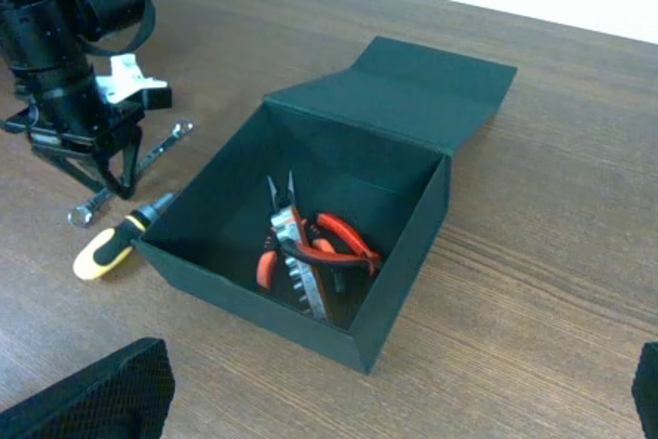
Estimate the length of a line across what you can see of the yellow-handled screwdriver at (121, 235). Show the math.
Actual span ≈ 9.7 cm
Endpoints: (80, 277), (156, 200)
Span in the image = sqrt((156 - 80)^2 + (277 - 200)^2) = 108 px
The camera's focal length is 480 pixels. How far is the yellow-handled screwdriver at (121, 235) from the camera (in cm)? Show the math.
Depth = focal length * actual span / span in the image = 480 * 9.7 / 108 = 43.1 cm
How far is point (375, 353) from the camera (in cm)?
38.5
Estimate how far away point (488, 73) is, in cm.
61.5
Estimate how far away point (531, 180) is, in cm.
50.2
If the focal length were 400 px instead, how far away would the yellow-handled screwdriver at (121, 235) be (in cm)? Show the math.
Depth = focal length * actual span / span in the image = 400 * 9.7 / 108 = 35.9 cm
